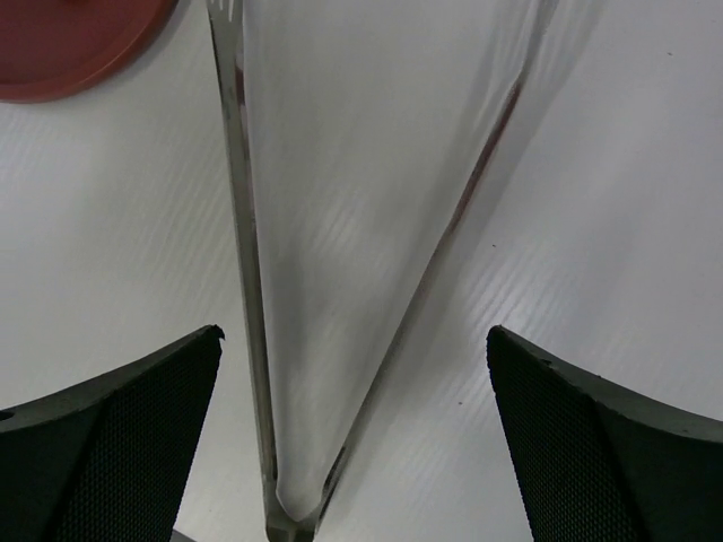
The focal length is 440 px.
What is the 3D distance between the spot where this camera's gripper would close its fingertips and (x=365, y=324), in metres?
0.04

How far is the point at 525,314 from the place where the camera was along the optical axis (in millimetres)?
188

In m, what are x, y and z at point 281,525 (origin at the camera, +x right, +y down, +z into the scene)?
(-0.037, 0.117, 0.205)

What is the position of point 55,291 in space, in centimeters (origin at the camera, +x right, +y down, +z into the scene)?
(-13.8, 0.8, 19.8)

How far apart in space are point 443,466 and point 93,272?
17.9cm

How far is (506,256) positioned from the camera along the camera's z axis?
0.611ft

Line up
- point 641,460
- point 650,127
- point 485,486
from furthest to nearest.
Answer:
point 485,486, point 650,127, point 641,460

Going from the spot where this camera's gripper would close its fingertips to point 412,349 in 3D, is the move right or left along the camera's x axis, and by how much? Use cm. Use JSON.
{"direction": "right", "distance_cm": 2.6}

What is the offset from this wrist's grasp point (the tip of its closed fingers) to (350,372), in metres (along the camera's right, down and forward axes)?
(-0.001, 0.023, 0.046)

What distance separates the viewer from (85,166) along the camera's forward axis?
0.627 ft

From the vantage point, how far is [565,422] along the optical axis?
9.6 cm

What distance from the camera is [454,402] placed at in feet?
0.64

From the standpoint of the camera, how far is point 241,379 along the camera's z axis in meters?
0.20

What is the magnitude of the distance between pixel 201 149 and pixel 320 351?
10.1 cm

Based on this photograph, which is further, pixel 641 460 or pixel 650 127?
pixel 650 127

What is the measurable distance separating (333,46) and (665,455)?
176mm

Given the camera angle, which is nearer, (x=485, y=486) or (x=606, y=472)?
(x=606, y=472)

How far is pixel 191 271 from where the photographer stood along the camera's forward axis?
194 millimetres

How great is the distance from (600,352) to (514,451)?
0.286 ft

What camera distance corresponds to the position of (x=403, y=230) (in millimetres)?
187

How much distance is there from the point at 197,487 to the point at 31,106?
18.5 cm

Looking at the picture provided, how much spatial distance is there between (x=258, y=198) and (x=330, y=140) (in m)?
0.04

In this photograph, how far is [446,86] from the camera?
0.591 feet

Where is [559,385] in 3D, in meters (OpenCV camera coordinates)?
(0.045, 0.025, 0.099)

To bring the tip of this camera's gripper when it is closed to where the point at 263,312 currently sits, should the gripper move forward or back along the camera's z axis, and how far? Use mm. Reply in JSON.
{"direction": "forward", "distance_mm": 45}

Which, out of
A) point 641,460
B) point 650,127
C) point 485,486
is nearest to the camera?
point 641,460

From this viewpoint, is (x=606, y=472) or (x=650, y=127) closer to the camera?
(x=606, y=472)
